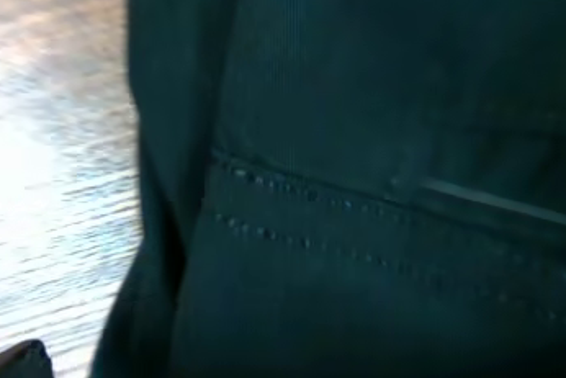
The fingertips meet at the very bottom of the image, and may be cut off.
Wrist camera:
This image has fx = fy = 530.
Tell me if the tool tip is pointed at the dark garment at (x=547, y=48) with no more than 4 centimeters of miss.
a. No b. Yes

a. No

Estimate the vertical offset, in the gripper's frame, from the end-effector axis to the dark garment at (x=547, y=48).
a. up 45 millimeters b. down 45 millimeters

a. up 45 millimeters

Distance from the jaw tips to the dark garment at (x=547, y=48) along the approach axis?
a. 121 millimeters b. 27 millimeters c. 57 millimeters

c. 57 millimeters

